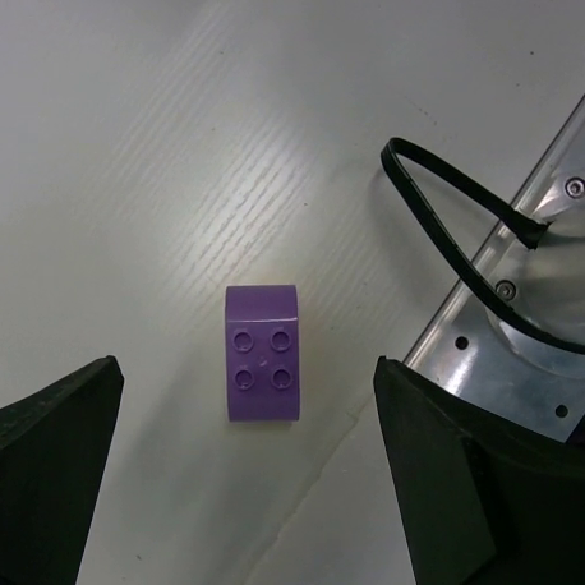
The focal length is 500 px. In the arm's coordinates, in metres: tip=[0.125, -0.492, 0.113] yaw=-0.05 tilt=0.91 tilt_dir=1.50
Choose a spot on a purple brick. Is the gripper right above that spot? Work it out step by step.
Purple brick: at (261, 312)
Spot straight below the gripper: (249, 356)
Error right in the picture: about 0.005 m
Error up in the picture: about 0.019 m
Picture right, in the arm's axes = (cos(yaw), sin(yaw)) = (cos(-0.05), sin(-0.05)) = (0.999, -0.050)
Picture up, in the arm's axes = (-sin(yaw), cos(yaw)) = (0.050, 0.999)
Move = error right * picture right + error up * picture up = 0.005 * (0.999, -0.050) + 0.019 * (0.050, 0.999) = (0.006, 0.019) m
Goal = tip + move = (0.125, -0.492) + (0.006, 0.019) = (0.131, -0.473) m
Distance to move = sqrt(0.006^2 + 0.019^2) = 0.01992 m
Lined up (within 0.02 m)? 0.01992 < 0.02, so yes
